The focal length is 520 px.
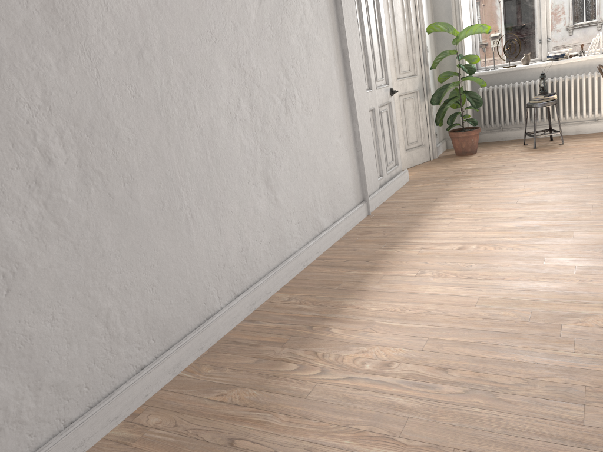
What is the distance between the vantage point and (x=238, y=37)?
3.14 meters

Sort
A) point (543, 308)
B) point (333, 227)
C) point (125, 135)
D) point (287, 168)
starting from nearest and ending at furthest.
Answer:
point (125, 135), point (543, 308), point (287, 168), point (333, 227)

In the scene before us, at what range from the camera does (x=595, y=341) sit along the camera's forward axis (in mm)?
2295

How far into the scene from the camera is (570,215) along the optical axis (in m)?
3.87

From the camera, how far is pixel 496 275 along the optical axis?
10.2ft

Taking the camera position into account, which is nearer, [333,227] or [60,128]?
[60,128]

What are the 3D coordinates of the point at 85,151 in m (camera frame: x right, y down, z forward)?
(-0.91, -0.33, 2.21)

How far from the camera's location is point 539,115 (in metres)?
6.64

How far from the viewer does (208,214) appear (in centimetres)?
289

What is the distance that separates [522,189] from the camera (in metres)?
4.71

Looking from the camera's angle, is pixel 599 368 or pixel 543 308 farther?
pixel 543 308

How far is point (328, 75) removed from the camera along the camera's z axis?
417 cm

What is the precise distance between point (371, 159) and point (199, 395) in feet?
10.2

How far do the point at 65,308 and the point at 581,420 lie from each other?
78.9 inches

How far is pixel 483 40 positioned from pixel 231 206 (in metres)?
5.46

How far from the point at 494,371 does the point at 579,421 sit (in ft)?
1.33

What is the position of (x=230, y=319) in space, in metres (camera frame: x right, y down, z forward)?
(-0.41, 0.52, 3.01)

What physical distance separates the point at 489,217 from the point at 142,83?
2.86 metres

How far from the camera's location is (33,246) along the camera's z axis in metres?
2.00

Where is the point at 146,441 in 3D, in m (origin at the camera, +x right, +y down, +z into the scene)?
(-0.64, 0.87, 2.16)

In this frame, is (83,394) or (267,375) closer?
(83,394)

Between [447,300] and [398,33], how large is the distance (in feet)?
13.6

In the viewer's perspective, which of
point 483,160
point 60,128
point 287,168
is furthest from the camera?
point 483,160
